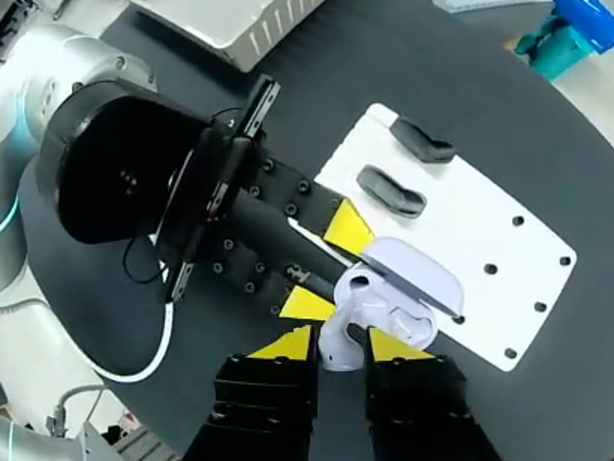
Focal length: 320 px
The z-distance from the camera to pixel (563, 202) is eleven inches.
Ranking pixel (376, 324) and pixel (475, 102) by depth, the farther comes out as pixel (475, 102).
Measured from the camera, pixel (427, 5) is thirteen inches away.
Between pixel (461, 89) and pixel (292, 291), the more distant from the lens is pixel (461, 89).
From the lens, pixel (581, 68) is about thirty-seven inches away.
